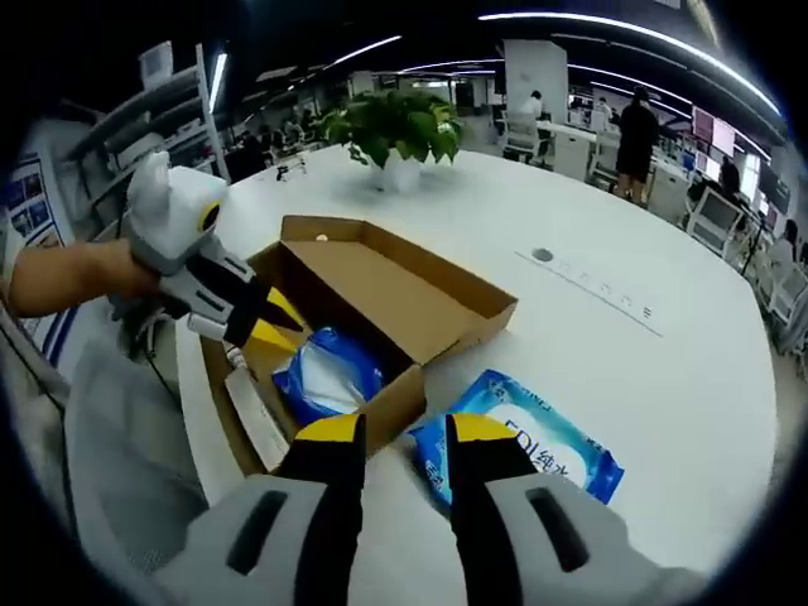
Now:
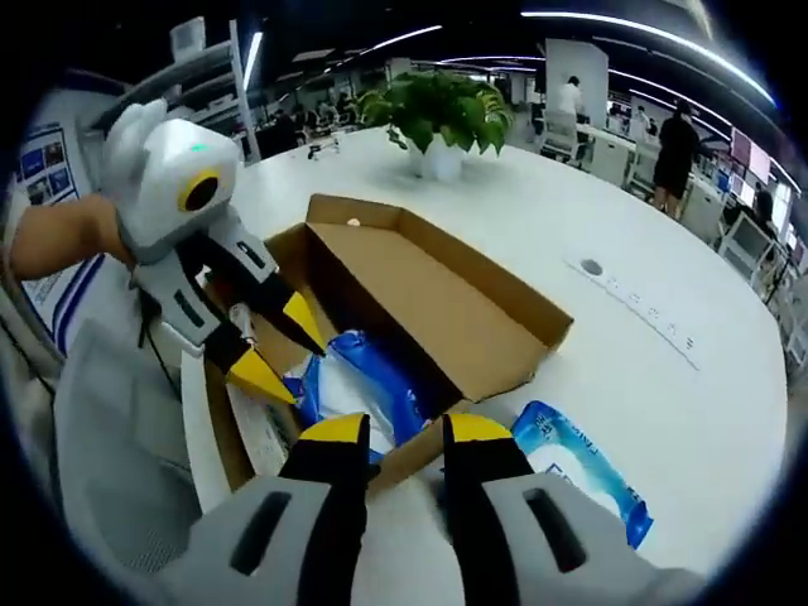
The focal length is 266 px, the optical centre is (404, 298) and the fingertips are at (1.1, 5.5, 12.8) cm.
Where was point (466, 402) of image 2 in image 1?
[416, 366]
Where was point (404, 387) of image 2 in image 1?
[372, 366]
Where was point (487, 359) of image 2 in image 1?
[436, 335]
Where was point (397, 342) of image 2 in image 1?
[362, 331]
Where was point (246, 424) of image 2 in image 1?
[243, 407]
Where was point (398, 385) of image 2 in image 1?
[366, 365]
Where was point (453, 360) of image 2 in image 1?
[408, 338]
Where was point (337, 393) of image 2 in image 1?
[318, 378]
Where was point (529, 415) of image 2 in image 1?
[482, 382]
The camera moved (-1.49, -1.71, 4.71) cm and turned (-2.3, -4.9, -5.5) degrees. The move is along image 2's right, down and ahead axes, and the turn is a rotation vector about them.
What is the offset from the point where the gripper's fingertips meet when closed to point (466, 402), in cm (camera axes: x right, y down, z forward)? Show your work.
In image 1: (416, 366)
Lens distortion: too large to triangulate
Depth ≈ 14.0 cm
Right of the camera ≈ 3.5 cm
Down from the camera ≈ 5.9 cm
From the fingertips = (right, down, depth) − fingertips = (3.5, 5.9, 14.0) − (1.1, 5.5, 12.8) = (2.4, 0.4, 1.2) cm
If I closed now, would that point be between the fingertips? maybe
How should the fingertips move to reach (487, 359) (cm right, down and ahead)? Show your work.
In image 1: (436, 335)
Lens distortion: too large to triangulate
Depth ≈ 18.6 cm
Right of the camera ≈ 6.1 cm
Down from the camera ≈ 4.5 cm
From the fingertips = (right, down, depth) − fingertips = (6.1, 4.5, 18.6) − (1.1, 5.5, 12.8) = (5.0, -1.0, 5.8) cm
If I closed now, would that point be between the fingertips? no
